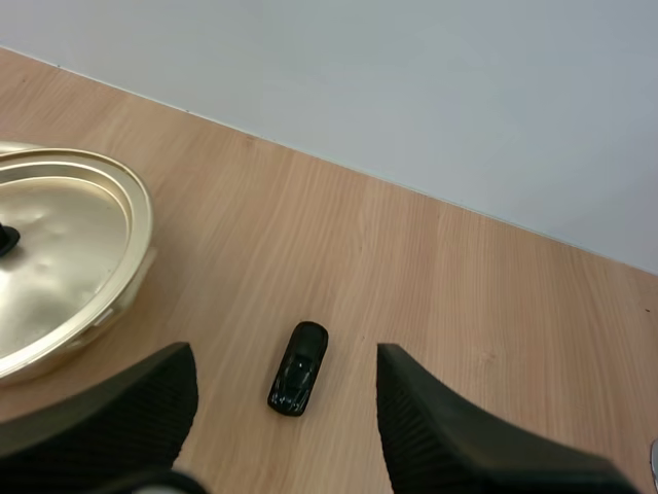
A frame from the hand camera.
Can the hand, opened 1.3 cm, get around the small dark car at pixel (293,383)?
A: Yes
B: No
B: No
I'm curious how long the small dark car at pixel (293,383) is.
A: 6.6 cm
B: 13.1 cm
C: 26.1 cm
A: 6.6 cm
Quick one: depth of the small dark car at pixel (293,383)?
A: 27.5 cm
B: 18.9 cm
A: 27.5 cm
